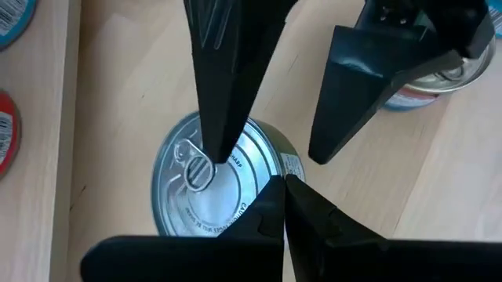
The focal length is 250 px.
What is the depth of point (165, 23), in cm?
21.5
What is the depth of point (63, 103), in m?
0.15
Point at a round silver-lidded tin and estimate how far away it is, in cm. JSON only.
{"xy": [205, 192], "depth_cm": 11.7}
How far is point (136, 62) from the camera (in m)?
0.21
